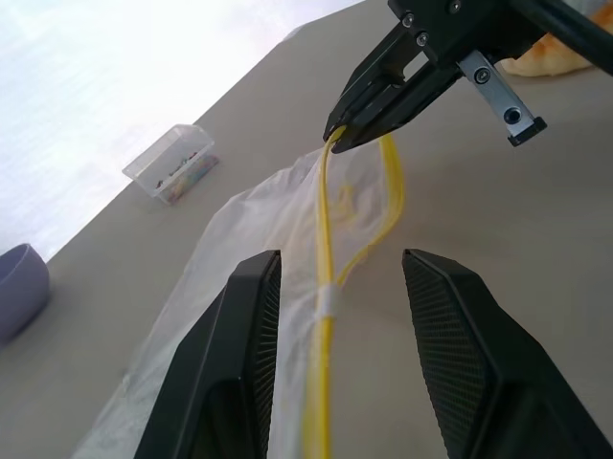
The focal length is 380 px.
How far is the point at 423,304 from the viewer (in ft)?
0.292

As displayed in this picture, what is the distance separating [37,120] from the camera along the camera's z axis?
2.247 ft

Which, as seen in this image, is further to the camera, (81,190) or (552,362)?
(81,190)

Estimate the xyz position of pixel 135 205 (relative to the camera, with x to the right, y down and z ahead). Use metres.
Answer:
(-0.257, -0.040, 0.566)

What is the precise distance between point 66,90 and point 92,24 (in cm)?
13.4

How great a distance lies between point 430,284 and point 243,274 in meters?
0.041

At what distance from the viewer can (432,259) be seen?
0.090 meters

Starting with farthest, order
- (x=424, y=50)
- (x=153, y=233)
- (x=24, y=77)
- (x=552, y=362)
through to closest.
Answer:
(x=24, y=77), (x=153, y=233), (x=424, y=50), (x=552, y=362)

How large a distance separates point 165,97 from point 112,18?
0.550ft

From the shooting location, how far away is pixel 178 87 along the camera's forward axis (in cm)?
82.7

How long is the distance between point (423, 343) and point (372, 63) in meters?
0.156

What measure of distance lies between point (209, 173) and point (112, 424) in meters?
0.318

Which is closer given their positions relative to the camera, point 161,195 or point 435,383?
point 435,383

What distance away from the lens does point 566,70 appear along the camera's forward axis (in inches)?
10.16

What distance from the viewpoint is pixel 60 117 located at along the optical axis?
0.706m

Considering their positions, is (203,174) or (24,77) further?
(24,77)

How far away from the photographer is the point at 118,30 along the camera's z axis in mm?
725

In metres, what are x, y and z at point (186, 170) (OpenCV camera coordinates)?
(-0.158, -0.081, 0.498)

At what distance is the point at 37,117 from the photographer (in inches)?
26.92

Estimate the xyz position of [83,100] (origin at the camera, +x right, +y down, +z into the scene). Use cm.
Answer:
(-43.0, -25.5, 72.1)

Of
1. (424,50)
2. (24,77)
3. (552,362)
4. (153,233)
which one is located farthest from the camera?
(24,77)

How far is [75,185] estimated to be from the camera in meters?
0.769

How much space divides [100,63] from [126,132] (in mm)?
139
